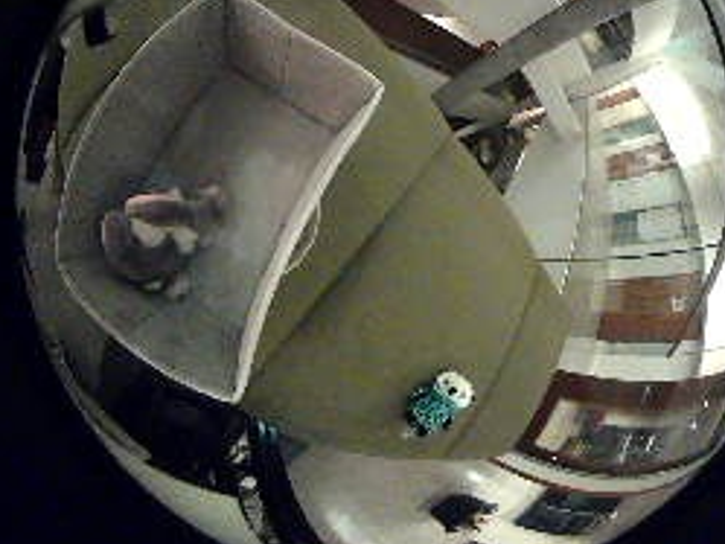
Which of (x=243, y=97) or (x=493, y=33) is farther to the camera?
(x=493, y=33)

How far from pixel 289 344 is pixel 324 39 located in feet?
1.84

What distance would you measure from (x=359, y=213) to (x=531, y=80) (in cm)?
539.9

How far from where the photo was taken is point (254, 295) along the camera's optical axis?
312 millimetres

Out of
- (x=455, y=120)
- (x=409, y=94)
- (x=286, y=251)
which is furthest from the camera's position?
(x=455, y=120)

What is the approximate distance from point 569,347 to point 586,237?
1.48 meters

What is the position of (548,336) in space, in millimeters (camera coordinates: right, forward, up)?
(718, 711, -330)

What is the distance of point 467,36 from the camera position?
2.54 meters

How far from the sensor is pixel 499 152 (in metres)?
4.23

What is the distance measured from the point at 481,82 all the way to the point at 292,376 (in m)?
5.36

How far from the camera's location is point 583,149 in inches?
89.61

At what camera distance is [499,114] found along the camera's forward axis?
3.80 m

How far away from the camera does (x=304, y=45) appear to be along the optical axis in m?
0.14

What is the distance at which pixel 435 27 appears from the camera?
268.3 centimetres

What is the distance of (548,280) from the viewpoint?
0.66m

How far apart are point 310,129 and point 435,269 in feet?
1.15

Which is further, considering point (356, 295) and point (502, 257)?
point (502, 257)

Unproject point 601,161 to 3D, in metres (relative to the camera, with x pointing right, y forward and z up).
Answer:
(4.031, 1.929, 1.504)

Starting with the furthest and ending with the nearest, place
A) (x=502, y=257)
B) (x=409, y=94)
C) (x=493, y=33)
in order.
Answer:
(x=493, y=33) > (x=502, y=257) > (x=409, y=94)

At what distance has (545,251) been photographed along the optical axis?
88.36 inches

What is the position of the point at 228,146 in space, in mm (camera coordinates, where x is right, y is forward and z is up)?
(-202, 258, 157)

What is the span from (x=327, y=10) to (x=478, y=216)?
2.040 feet
